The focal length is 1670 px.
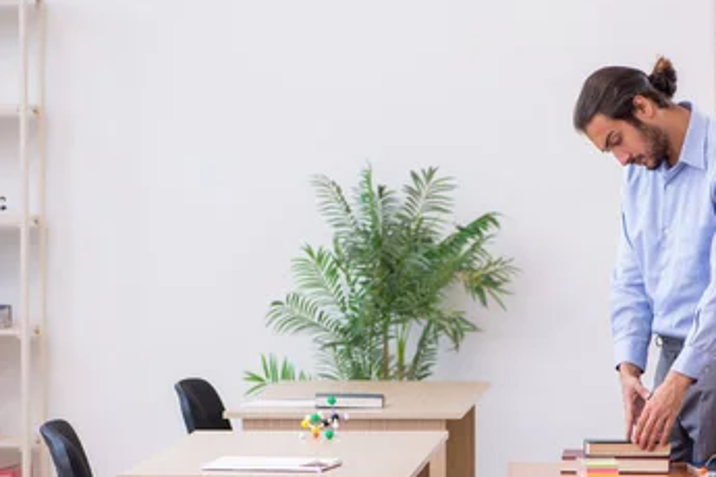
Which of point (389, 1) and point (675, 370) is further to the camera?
point (389, 1)

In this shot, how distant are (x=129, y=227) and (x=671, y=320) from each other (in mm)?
4154

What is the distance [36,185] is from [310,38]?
1433mm

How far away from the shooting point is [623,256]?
422cm

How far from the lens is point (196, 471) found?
13.6 feet

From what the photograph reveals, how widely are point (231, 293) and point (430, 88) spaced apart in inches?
51.8

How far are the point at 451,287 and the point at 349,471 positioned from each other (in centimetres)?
347

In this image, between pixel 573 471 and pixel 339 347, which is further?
pixel 339 347

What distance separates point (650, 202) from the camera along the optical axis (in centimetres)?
405

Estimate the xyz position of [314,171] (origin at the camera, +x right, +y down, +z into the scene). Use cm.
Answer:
(-20, -31, 767)

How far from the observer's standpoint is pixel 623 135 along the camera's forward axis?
3.89 m

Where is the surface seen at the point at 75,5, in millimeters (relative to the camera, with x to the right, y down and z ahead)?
(-1290, -1068, 7768)

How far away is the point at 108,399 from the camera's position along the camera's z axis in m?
7.78

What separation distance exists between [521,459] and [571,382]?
41cm

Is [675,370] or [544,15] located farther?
[544,15]

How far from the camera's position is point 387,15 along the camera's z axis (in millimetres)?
7618

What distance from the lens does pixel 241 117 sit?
7.71 m

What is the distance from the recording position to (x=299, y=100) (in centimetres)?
768

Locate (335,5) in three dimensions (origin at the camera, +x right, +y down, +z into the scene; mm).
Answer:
(-102, -1061, 7655)

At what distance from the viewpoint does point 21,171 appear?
7.42 metres

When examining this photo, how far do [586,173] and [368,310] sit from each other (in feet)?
4.00
